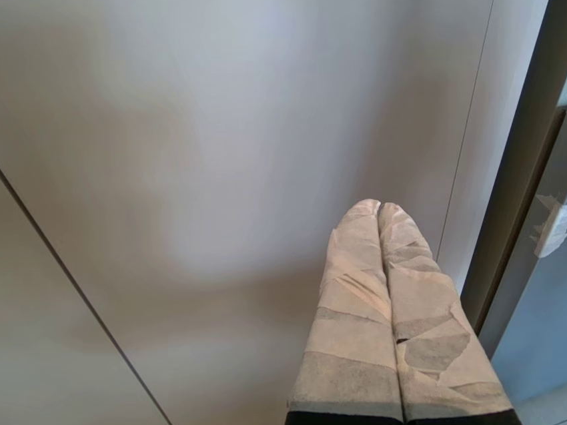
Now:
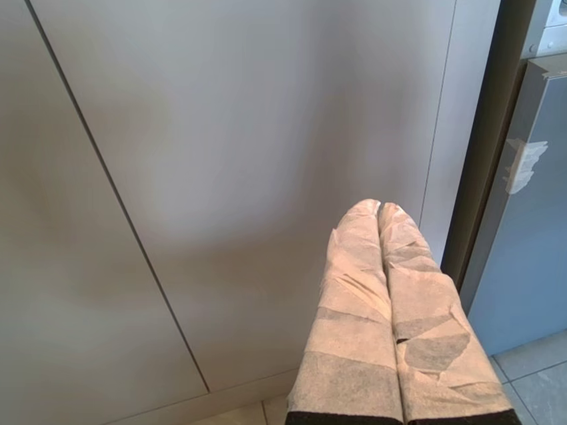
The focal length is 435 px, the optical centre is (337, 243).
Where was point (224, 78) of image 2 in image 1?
[198, 145]
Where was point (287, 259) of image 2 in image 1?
[281, 329]
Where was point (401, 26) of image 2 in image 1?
[418, 74]
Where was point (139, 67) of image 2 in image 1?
[86, 138]
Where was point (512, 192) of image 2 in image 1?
[542, 255]
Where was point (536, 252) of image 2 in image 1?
[563, 309]
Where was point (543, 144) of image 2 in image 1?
out of view
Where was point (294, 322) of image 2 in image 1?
[289, 388]
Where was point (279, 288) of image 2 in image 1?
[271, 358]
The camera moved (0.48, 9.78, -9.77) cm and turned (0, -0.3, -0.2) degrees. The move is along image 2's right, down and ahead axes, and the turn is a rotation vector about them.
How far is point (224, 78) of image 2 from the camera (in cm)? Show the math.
Match in image 1: (198, 145)
Lens distortion: small
Corrected for the turn = (198, 145) rotated by (0, 0.3, 0.2) degrees = (201, 145)
Disparity in y = 145 - 78 = 67 px
Pixels from centre = 145 - 243 = -98 px
Depth = (focal length * move down - pixels from centre * move ahead) / disparity = (435 * 9.78 - (-98) * (-9.77)) / 67 = (4254.3 - 957.46) / 67 = 3296.84 / 67 = 49.2 cm
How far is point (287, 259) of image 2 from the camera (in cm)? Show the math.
Match in image 1: (281, 329)
Lens distortion: small
Corrected for the turn = (281, 329) rotated by (0, 0.3, 0.2) degrees = (283, 329)
Disparity in y = 329 - 259 = 70 px
Pixels from centre = 329 - 243 = 86 px
Depth = (focal length * move down - pixels from centre * move ahead) / disparity = (435 * 9.78 - 86 * (-9.77)) / 70 = (4254.3 - (-840.22)) / 70 = 5094.52 / 70 = 72.8 cm
